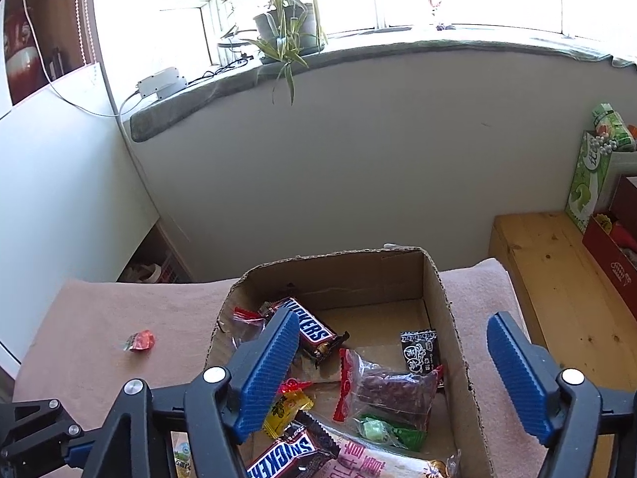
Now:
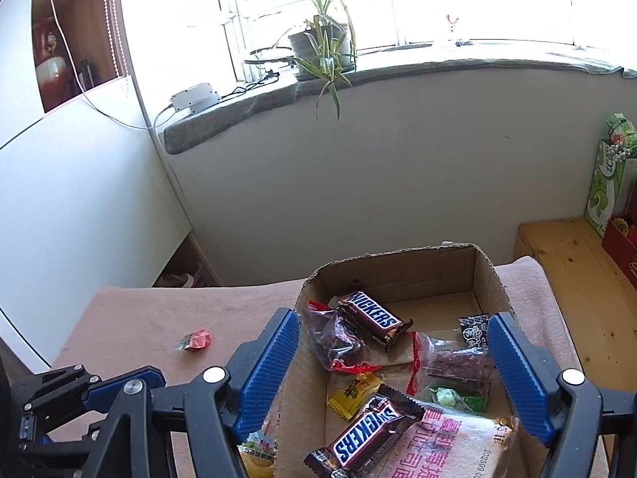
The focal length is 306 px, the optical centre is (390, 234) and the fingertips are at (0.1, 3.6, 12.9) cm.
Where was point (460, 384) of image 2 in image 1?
[391, 415]
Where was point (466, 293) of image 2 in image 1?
[414, 302]
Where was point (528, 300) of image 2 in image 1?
[487, 313]
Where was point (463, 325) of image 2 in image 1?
[404, 341]
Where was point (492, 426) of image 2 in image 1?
[423, 470]
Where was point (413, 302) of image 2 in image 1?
[355, 310]
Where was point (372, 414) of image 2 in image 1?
[283, 446]
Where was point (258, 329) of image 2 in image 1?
[198, 331]
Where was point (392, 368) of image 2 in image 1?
[324, 385]
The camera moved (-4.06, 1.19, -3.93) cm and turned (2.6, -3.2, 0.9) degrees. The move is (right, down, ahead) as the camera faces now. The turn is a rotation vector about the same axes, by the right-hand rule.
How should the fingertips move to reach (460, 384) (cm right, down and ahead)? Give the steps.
Match in image 1: (391, 415)
Lens distortion: too large to triangulate
Depth by eye ≈ 20.7 cm
Right of the camera ≈ 5.3 cm
Down from the camera ≈ 11.4 cm
Offset = (right, down, depth) - fingertips = (5.3, 11.4, 20.7) - (0.1, 3.6, 12.9) = (5.2, 7.8, 7.8) cm
If I closed now, would that point be between the fingertips? no
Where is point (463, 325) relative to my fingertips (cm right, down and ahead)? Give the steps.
Match in image 1: (404, 341)
Lens distortion: too large to triangulate
Depth by eye ≈ 26.3 cm
Right of the camera ≈ 6.6 cm
Down from the camera ≈ 8.3 cm
Offset = (right, down, depth) - fingertips = (6.6, 8.3, 26.3) - (0.1, 3.6, 12.9) = (6.5, 4.7, 13.4) cm
If I closed now, would that point be between the fingertips? no
